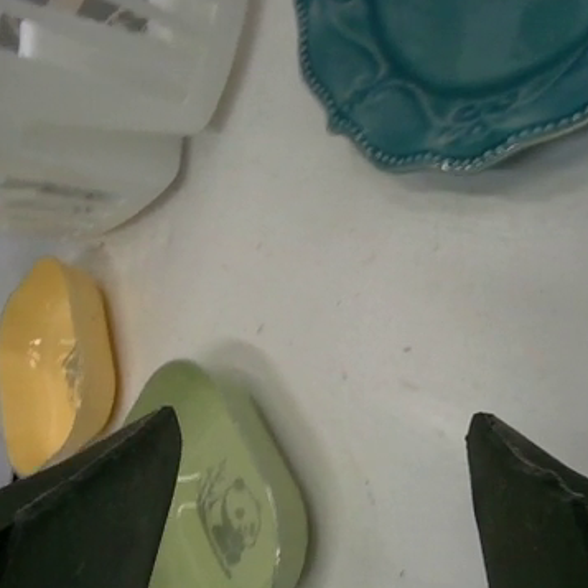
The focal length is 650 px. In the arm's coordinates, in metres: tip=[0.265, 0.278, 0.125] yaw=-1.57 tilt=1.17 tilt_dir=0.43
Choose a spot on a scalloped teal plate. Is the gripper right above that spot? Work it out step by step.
Scalloped teal plate: pixel (450, 60)
Where the gripper would land: (549, 429)
Error right in the picture ≈ -0.031 m
Error up in the picture ≈ 0.145 m
Picture right, in the arm's axes = (cos(yaw), sin(yaw)) = (cos(-1.57), sin(-1.57)) = (0.001, -1.000)
Picture up, in the arm's axes = (-sin(yaw), cos(yaw)) = (1.000, 0.001)
Move = error right × picture right + error up × picture up = -0.031 × (0.001, -1.000) + 0.145 × (1.000, 0.001) = (0.145, 0.031) m
Target = tip + move = (0.265, 0.278) + (0.145, 0.031) = (0.410, 0.309) m
Length of the move = √(0.145² + 0.031²) = 0.148 m
Lined up (within 0.02 m)? 0.148 ≥ 0.02, so no
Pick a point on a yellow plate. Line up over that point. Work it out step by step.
Yellow plate: pixel (55, 359)
Where the gripper would land: (549, 429)
Error right in the picture ≈ -0.410 m
Error up in the picture ≈ 0.050 m
Picture right, in the arm's axes = (cos(yaw), sin(yaw)) = (cos(-1.57), sin(-1.57)) = (0.001, -1.000)
Picture up, in the arm's axes = (-sin(yaw), cos(yaw)) = (1.000, 0.001)
Move = error right × picture right + error up × picture up = -0.410 × (0.001, -1.000) + 0.050 × (1.000, 0.001) = (0.050, 0.410) m
Target = tip + move = (0.265, 0.278) + (0.050, 0.410) = (0.315, 0.688) m
Length of the move = √(0.050² + 0.410²) = 0.413 m
Lined up already (within 0.02 m)? 0.413 ≥ 0.02, so no
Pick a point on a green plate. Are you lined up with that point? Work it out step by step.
Green plate: pixel (229, 560)
Where the gripper would land: (549, 429)
Error right in the picture ≈ -0.186 m
Error up in the picture ≈ -0.072 m
Picture right, in the arm's axes = (cos(yaw), sin(yaw)) = (cos(-1.57), sin(-1.57)) = (0.001, -1.000)
Picture up, in the arm's axes = (-sin(yaw), cos(yaw)) = (1.000, 0.001)
Move = error right × picture right + error up × picture up = -0.186 × (0.001, -1.000) + (-0.072) × (1.000, 0.001) = (-0.072, 0.186) m
Target = tip + move = (0.265, 0.278) + (-0.072, 0.186) = (0.193, 0.464) m
Length of the move = √((-0.072)² + 0.186²) = 0.199 m
Lined up (within 0.02 m)? 0.199 ≥ 0.02, so no
